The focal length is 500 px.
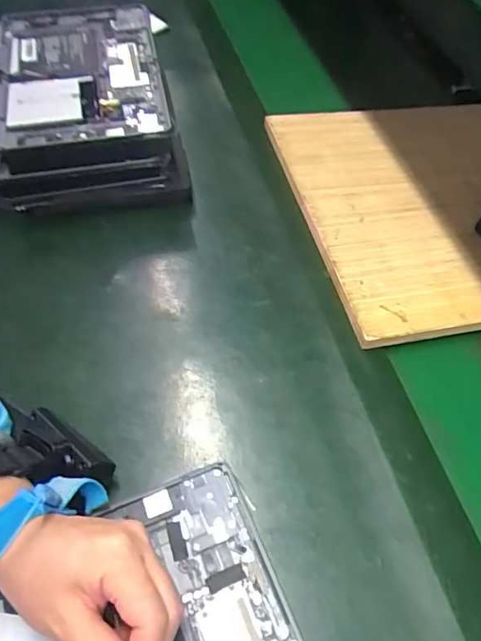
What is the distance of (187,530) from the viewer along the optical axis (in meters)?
0.328

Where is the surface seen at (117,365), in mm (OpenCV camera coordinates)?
(-106, 39, 437)

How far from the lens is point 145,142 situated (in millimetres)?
498

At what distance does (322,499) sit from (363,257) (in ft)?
0.782

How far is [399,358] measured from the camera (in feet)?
1.440

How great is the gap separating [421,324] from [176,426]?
0.761ft

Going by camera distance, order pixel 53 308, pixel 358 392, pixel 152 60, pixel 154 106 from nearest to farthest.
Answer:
pixel 358 392 < pixel 53 308 < pixel 154 106 < pixel 152 60

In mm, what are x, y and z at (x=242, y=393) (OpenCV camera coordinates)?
(2, 61, 418)

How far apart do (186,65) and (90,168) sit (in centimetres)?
35.5

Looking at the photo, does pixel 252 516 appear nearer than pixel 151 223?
Yes

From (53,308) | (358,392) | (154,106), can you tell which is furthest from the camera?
(154,106)

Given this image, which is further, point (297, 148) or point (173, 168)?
point (297, 148)

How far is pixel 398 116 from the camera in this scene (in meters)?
0.651

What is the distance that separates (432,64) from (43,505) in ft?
3.515

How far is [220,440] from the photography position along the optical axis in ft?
1.292

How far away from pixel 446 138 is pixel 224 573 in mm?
557

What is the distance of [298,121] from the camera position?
0.631 meters

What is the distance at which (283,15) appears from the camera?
44.30 inches

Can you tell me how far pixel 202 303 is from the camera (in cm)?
47.8

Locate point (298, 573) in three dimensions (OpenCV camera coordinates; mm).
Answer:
(40, 174, 335)

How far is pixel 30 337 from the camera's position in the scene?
1.474ft

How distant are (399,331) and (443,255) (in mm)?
114
